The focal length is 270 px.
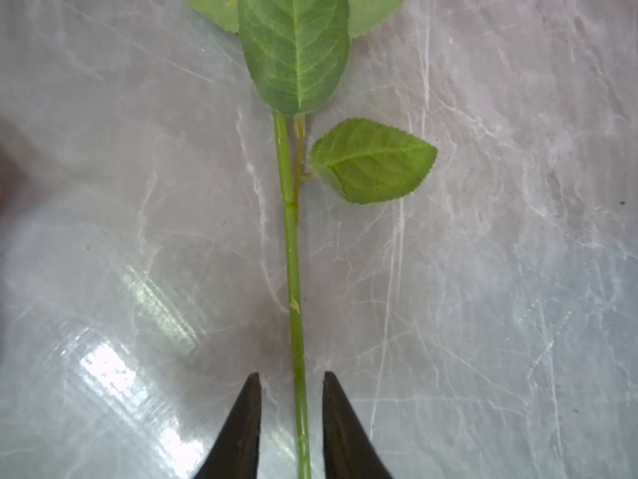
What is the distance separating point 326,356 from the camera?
118 mm

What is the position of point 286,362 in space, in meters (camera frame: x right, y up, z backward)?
(-0.015, -0.049, -0.113)

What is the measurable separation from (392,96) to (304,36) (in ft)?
0.185

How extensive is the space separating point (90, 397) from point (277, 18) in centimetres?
14.6

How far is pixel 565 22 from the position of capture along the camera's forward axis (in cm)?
16.3

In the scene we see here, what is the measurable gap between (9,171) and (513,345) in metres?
0.230

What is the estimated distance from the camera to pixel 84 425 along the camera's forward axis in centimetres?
9.3

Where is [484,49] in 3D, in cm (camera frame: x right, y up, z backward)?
(8.5, 9.3, -14.8)

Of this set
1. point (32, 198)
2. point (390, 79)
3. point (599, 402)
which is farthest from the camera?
point (599, 402)

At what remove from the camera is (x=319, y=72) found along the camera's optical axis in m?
0.097

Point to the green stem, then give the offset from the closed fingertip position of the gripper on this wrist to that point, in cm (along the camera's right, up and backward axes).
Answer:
(292,269), offset (-0.1, 3.7, -2.0)

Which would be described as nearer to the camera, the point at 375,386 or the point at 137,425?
the point at 137,425

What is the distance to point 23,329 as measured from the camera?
0.088m

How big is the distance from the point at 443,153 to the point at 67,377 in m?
0.183

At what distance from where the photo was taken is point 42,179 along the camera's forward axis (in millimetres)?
91

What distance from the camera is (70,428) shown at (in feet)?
0.299

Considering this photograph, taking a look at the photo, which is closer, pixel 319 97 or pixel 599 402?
pixel 319 97

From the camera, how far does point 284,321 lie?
0.114 m
